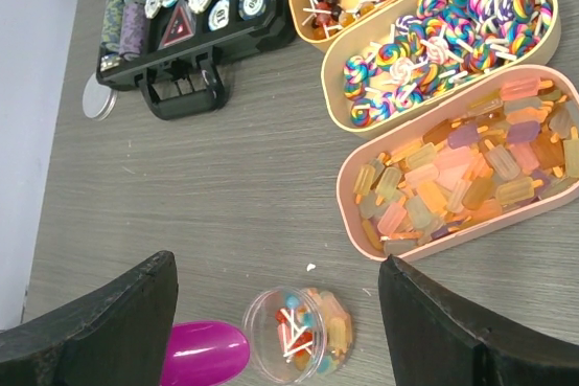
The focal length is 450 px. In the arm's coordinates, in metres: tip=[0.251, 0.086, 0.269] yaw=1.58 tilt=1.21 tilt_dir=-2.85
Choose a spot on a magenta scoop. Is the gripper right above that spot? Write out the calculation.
Magenta scoop: pixel (207, 352)
Where the gripper would land: (476, 293)
Gap right in the picture ≈ -0.191 m
Gap up in the picture ≈ -0.046 m
Picture right, in the arm's axes = (cos(yaw), sin(yaw)) = (cos(1.58), sin(1.58)) = (-0.009, 1.000)
Picture up, in the arm's axes = (-sin(yaw), cos(yaw)) = (-1.000, -0.009)
Move = gap right × picture right + gap up × picture up = -0.191 × (-0.009, 1.000) + (-0.046) × (-1.000, -0.009) = (0.048, -0.191) m
New position = tip + move = (0.251, 0.086) + (0.048, -0.191) = (0.299, -0.105) m
Length of the move = √(0.048² + (-0.191)²) = 0.197 m
Lined up (within 0.02 m)? 0.197 ≥ 0.02, so no
